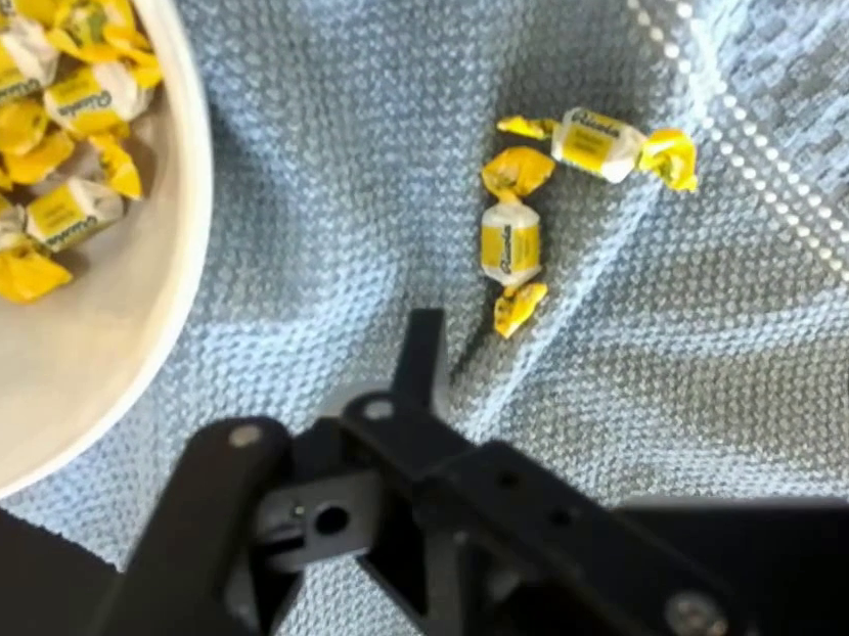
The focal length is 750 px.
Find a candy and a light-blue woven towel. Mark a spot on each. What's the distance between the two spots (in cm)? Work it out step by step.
Candy: pixel (598, 143), depth ~ 19.9 cm
Light-blue woven towel: pixel (399, 20), depth ~ 20.4 cm
Difference across the image ~ 6.4 cm
Depth difference = 20.4 - 19.9 = 0.5 cm
Total distance = sqrt(difference across the image**2 + depth difference**2) = sqrt(6.4**2 + 0.5**2) = 6.4 cm
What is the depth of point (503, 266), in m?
0.22
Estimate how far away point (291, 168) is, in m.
0.20
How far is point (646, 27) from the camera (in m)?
0.20
